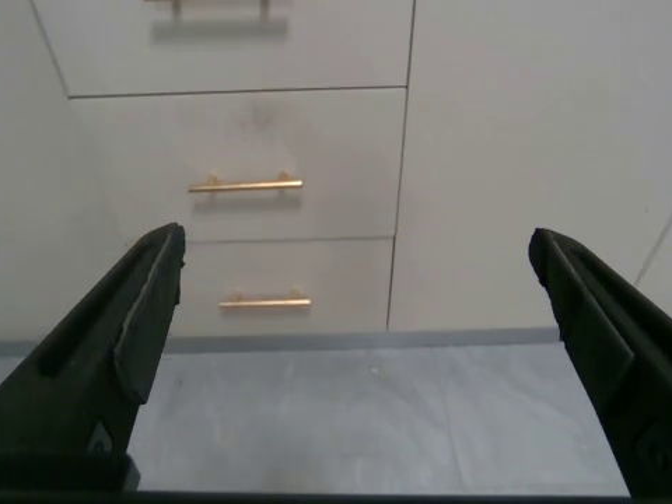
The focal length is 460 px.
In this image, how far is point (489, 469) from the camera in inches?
30.18

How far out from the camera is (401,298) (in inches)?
32.22

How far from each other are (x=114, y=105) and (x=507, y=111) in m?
0.494

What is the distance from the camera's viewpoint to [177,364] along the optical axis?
925 mm

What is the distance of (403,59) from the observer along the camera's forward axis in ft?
1.770

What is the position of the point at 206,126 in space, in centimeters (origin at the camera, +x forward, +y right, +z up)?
(57.6, -16.4, 15.9)

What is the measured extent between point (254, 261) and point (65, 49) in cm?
37.5

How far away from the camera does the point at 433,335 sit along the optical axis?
921 millimetres

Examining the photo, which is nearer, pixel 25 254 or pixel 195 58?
pixel 195 58

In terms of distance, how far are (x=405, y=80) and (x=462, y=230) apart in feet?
0.869

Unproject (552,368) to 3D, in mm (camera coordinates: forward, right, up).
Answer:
(903, 423, -229)

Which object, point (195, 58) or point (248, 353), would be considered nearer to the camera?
point (195, 58)

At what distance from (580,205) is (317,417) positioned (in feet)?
1.872

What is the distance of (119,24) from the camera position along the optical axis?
49.4cm

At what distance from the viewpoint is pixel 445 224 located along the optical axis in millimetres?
711

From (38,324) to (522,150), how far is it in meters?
0.878

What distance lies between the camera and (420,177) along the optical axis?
0.648m

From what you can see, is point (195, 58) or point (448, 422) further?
point (448, 422)

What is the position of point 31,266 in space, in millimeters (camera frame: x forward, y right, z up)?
(732, -496, -24)

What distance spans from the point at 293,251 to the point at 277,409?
0.322 meters

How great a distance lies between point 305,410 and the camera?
84.5 cm

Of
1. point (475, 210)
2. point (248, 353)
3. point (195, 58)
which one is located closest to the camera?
point (195, 58)

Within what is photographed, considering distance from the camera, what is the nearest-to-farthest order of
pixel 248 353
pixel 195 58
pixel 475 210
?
pixel 195 58 → pixel 475 210 → pixel 248 353
